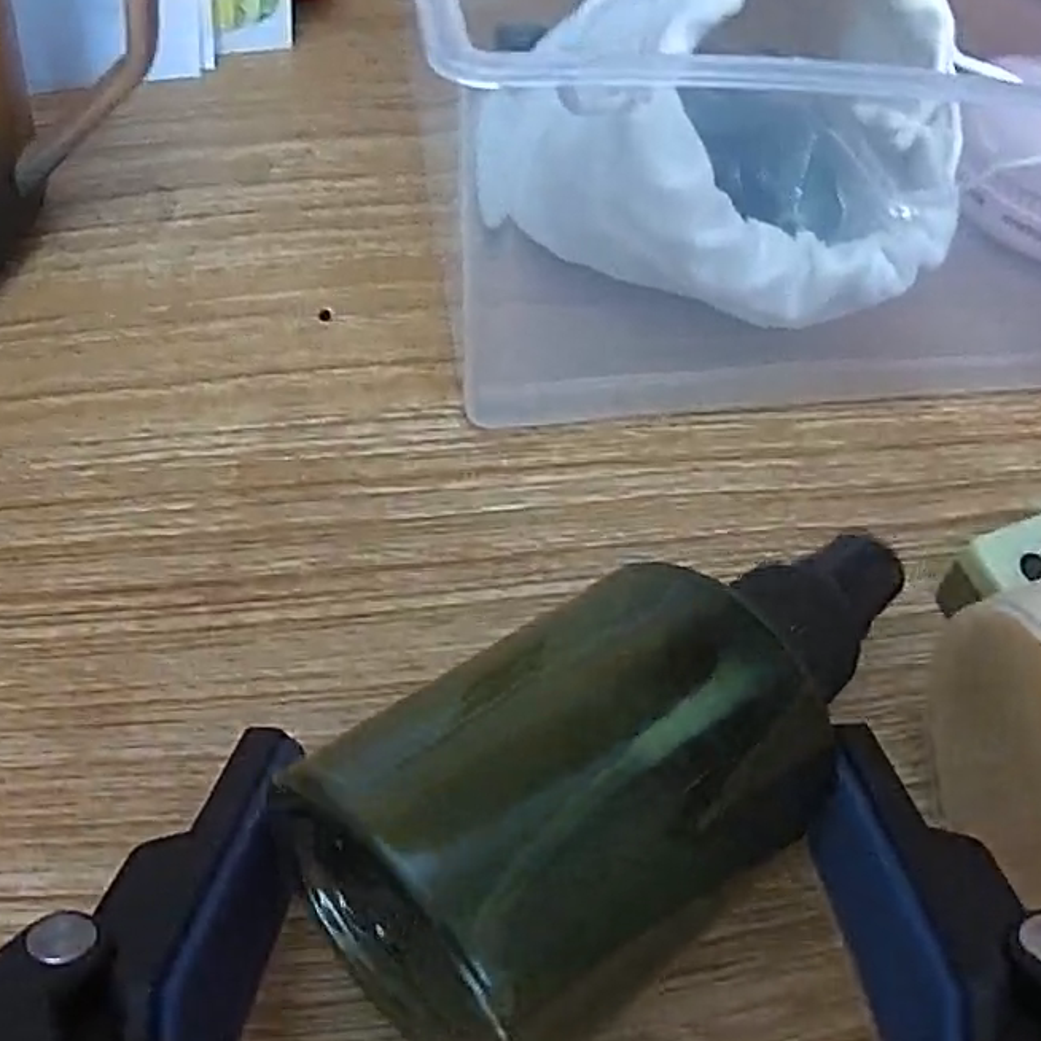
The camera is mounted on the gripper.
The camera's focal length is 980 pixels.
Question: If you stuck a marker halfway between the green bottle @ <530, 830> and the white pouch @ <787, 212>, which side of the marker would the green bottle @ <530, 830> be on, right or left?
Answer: Left.

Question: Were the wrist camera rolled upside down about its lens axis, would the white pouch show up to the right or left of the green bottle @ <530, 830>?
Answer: Left.

